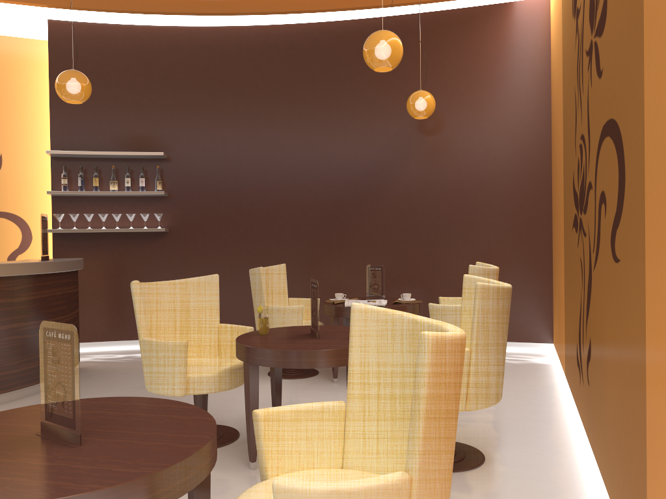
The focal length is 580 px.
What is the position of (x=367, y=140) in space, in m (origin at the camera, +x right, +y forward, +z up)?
(0.39, 6.67, 1.26)

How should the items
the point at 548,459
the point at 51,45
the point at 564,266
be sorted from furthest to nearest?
the point at 51,45 → the point at 564,266 → the point at 548,459

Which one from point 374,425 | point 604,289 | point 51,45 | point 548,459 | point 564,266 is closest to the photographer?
point 374,425

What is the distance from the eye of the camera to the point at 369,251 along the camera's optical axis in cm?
669

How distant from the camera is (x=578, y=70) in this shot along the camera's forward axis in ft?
11.6

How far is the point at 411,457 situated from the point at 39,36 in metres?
7.78

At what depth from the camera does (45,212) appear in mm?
7226

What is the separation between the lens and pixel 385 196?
6.64 meters

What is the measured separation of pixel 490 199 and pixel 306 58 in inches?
106

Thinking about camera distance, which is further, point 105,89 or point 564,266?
point 105,89

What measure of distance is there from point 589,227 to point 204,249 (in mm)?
4757

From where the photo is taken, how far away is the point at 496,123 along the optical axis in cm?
631

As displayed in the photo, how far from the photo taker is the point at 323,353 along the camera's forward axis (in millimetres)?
2950

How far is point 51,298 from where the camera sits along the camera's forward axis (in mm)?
4943

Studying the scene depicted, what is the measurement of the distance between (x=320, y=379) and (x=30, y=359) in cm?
241

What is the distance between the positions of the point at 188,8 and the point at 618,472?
625 cm

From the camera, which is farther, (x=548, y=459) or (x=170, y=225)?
(x=170, y=225)

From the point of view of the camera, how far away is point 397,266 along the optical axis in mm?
6620

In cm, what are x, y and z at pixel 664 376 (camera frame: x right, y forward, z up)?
(89, 155, -34)

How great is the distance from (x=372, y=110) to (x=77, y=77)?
10.3 feet

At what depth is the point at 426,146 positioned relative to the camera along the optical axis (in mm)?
6519

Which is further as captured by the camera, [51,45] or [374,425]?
[51,45]

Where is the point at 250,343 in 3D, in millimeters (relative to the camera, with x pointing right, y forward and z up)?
(-453, 3174, -517)
